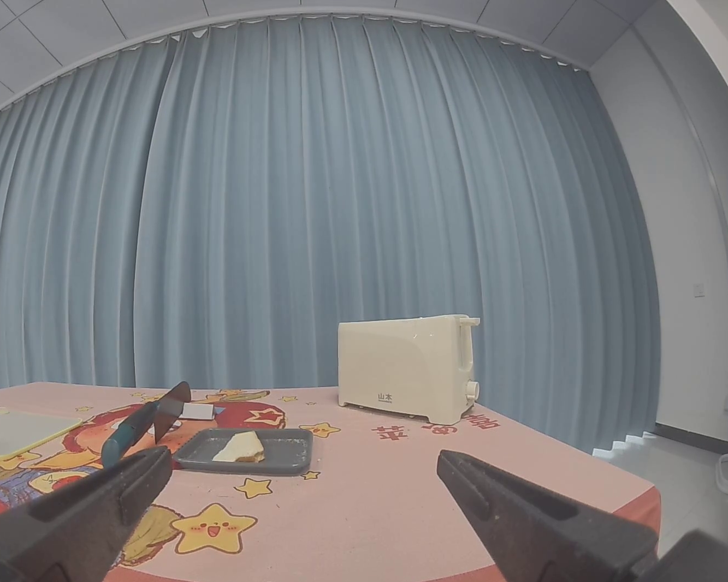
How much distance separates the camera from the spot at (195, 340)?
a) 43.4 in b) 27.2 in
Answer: a) 43.4 in
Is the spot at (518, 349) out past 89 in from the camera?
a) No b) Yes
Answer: a) No
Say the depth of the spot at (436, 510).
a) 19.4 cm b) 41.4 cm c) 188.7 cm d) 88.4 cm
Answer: a) 19.4 cm
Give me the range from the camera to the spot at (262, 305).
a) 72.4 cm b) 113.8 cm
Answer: b) 113.8 cm
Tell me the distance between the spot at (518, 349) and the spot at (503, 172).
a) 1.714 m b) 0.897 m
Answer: b) 0.897 m
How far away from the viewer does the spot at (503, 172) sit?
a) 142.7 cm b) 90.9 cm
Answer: a) 142.7 cm
